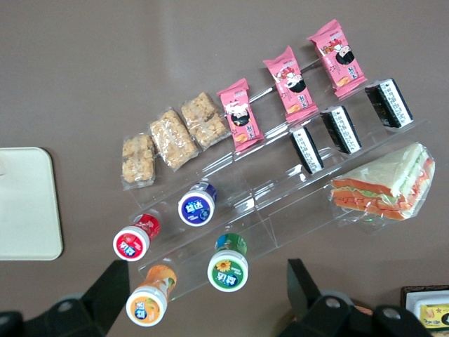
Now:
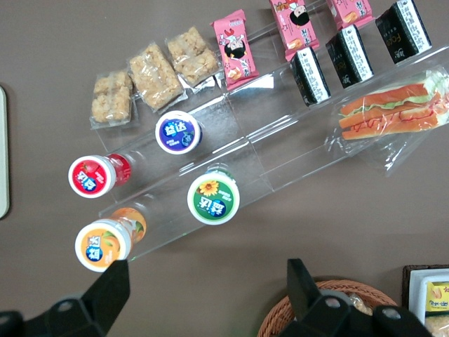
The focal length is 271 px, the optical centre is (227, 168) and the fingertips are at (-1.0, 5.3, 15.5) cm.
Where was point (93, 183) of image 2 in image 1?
[133, 250]
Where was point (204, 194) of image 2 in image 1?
[220, 270]
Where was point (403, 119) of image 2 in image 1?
[378, 206]
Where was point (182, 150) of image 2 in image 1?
[200, 223]
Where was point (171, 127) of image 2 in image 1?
[191, 206]
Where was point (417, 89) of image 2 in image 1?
[386, 190]
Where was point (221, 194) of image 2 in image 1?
[233, 270]
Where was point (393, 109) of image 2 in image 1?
[371, 198]
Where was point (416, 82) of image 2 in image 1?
[387, 181]
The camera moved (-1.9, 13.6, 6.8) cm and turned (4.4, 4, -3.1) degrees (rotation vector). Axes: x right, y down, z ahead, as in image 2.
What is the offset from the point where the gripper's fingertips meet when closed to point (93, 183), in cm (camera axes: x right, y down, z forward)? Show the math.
Same point in image 1: (133, 250)
Lens distortion: small
Corrected for the turn = (133, 250) rotated by (-4.4, -4, 3.1) degrees = (103, 270)
Parallax in y = 270 − 183 = 87 px
Pixels from centre = 270 − 168 = 102 px
Depth = (focal length × move down − pixels from centre × move ahead) / parallax = (271 × 13.6 − 102 × 6.8) / 87 = (3685.6 − 693.6) / 87 = 2992 / 87 = 34.4 cm
Right of the camera = (x − centre x) × depth / focal length = (93 − 227) × 34.4 / 271 = -17.0 cm
Down from the camera = (y − centre y) × depth / focal length = (183 − 168) × 34.4 / 271 = 1.9 cm
From the fingertips = (right, down, depth) − fingertips = (-17.0, 1.9, 34.4) − (-1.0, 5.3, 15.5) = (-16.0, -3.4, 18.9) cm
Would the fingertips close on that exact spot? no
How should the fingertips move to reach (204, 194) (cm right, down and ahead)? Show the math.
Same point in image 1: (220, 270)
Lens distortion: small
Corrected for the turn = (220, 270) rotated by (-4.4, -4, 3.1) degrees = (194, 294)
Parallax in y = 294 − 194 = 100 px
Pixels from centre = 294 − 168 = 126 px
Depth = (focal length × move down − pixels from centre × move ahead) / parallax = (271 × 13.6 − 126 × 6.8) / 100 = (3685.6 − 856.8) / 100 = 2828.8 / 100 = 28.3 cm
Right of the camera = (x − centre x) × depth / focal length = (204 − 227) × 28.3 / 271 = -2.4 cm
Down from the camera = (y − centre y) × depth / focal length = (194 − 168) × 28.3 / 271 = 2.7 cm
From the fingertips = (right, down, depth) − fingertips = (-2.4, 2.7, 28.3) − (-1.0, 5.3, 15.5) = (-1.4, -2.6, 12.8) cm
Would the fingertips close on that exact spot? no
